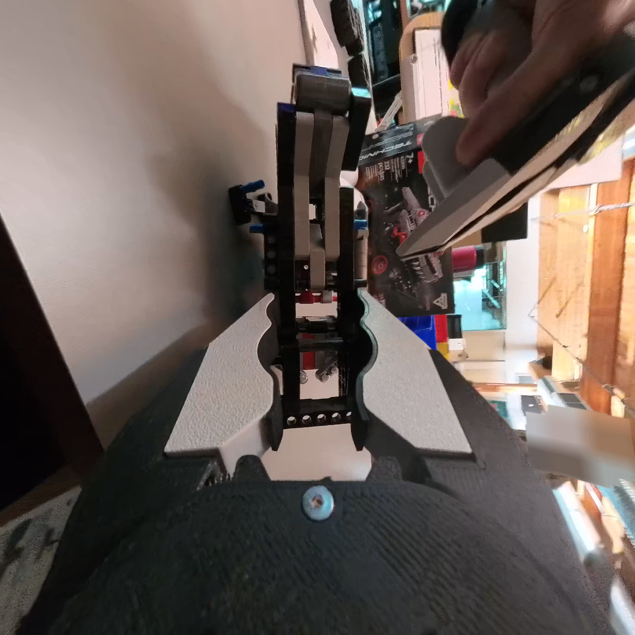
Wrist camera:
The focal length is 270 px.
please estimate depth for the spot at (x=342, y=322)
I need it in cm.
14.3 centimeters
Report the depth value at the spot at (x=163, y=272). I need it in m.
0.125 meters
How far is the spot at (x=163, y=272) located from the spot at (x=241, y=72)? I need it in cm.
16.8 centimeters
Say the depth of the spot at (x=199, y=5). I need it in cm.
15.9 centimeters
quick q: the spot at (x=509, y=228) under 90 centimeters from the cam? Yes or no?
No
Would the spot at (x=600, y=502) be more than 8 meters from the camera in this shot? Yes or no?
No
